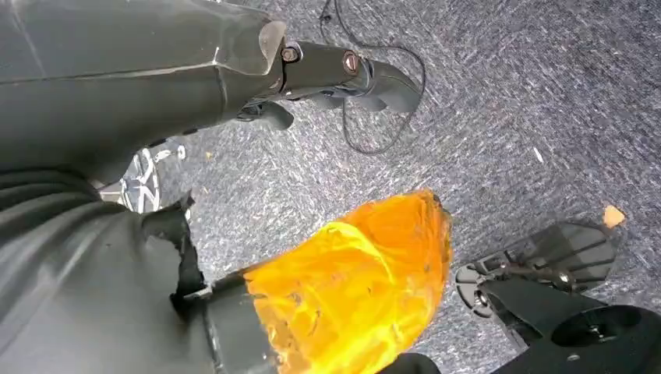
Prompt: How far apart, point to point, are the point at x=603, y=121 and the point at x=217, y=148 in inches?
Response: 35.5 inches.

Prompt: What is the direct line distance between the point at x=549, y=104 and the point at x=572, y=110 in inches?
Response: 1.2 inches.

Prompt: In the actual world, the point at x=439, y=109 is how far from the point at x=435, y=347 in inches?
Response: 18.0 inches.

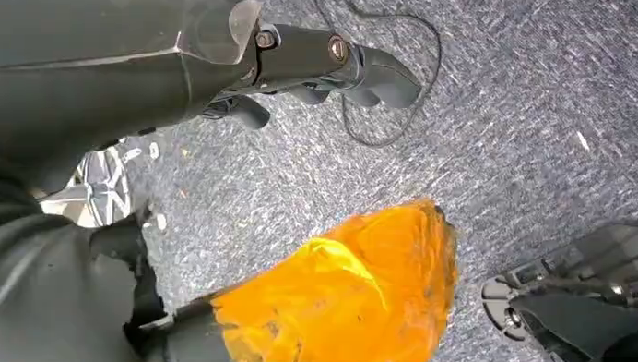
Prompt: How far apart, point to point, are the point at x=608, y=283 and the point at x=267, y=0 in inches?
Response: 29.6 inches.

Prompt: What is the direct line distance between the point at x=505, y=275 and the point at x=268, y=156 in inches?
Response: 20.1 inches.

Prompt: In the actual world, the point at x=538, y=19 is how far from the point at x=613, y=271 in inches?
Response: 13.0 inches.

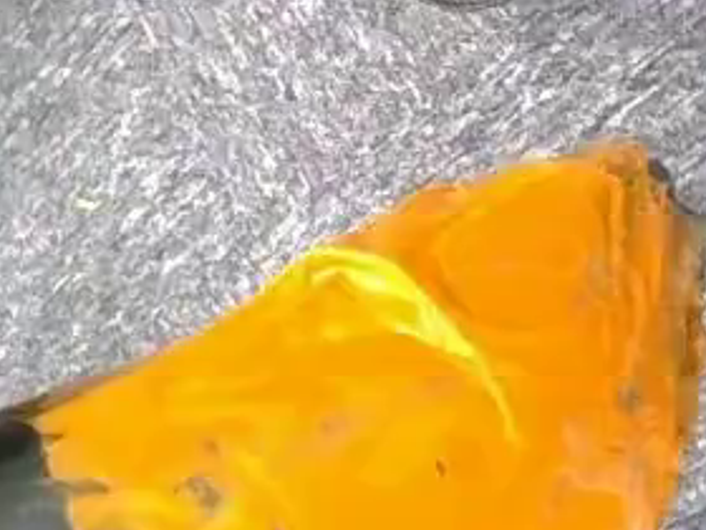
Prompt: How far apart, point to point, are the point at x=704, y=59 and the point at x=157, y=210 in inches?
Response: 17.9 inches.

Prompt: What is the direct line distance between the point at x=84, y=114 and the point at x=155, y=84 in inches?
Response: 3.5 inches.

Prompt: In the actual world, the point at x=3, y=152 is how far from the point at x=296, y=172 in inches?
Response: 13.5 inches.

